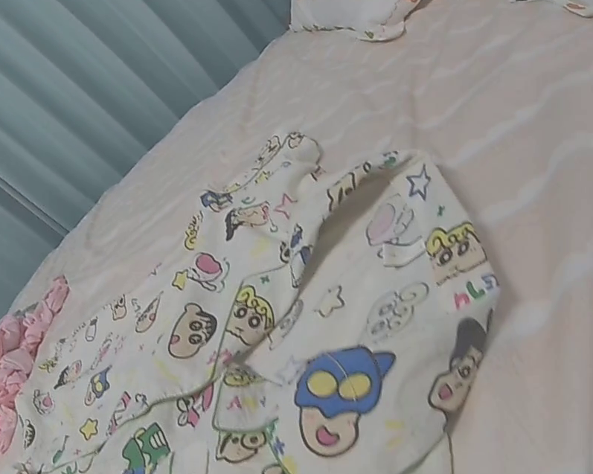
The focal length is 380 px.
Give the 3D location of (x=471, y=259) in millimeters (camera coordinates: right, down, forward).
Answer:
(89, 8, 189)

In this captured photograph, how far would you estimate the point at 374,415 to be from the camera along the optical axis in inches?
5.70

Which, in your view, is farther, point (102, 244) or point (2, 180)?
point (2, 180)

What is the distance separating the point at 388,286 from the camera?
226 millimetres

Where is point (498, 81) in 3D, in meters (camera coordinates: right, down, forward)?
(0.185, -0.153, 0.341)

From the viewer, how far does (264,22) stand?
5.051 feet

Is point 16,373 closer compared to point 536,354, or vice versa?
point 536,354

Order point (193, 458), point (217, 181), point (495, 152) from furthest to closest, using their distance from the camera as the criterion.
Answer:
point (217, 181) → point (495, 152) → point (193, 458)

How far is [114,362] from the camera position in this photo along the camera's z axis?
0.378 metres

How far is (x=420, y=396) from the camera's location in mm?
144

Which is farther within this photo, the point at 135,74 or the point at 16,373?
the point at 135,74

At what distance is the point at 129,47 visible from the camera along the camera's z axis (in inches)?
56.01

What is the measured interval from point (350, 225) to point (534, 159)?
136mm

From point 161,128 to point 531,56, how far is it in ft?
4.929

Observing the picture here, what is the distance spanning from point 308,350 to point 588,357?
0.154m

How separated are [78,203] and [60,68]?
59.2cm

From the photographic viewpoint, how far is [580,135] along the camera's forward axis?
0.766 ft

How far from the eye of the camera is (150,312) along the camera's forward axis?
405 mm

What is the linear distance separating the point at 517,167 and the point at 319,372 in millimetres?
200

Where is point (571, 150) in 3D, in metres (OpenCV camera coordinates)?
(0.178, -0.066, 0.228)

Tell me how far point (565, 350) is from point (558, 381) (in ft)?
0.050

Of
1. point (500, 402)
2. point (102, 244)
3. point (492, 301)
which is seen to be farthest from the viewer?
point (102, 244)

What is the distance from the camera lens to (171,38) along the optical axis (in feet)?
4.727
